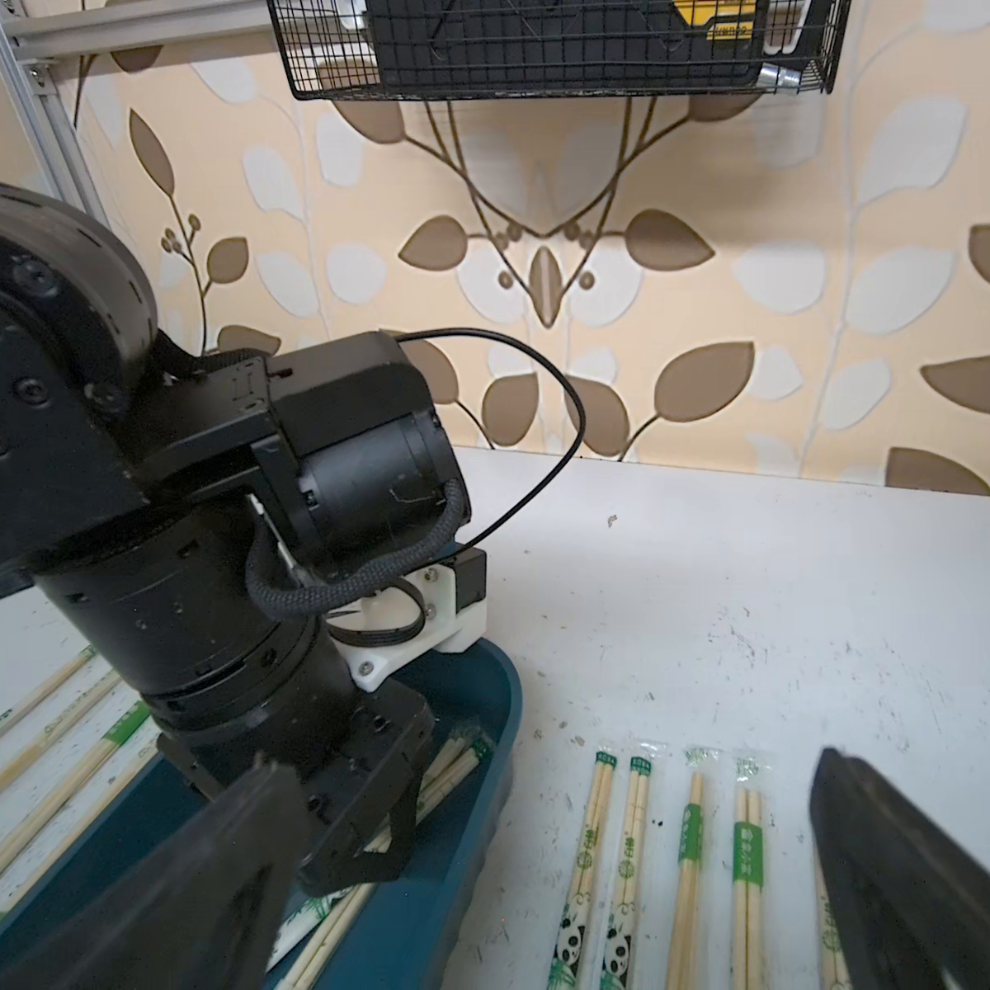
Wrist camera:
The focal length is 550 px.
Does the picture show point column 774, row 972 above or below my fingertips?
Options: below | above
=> below
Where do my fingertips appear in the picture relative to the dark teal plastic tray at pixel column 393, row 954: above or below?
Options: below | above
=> above
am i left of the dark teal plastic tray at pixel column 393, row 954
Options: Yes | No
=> No
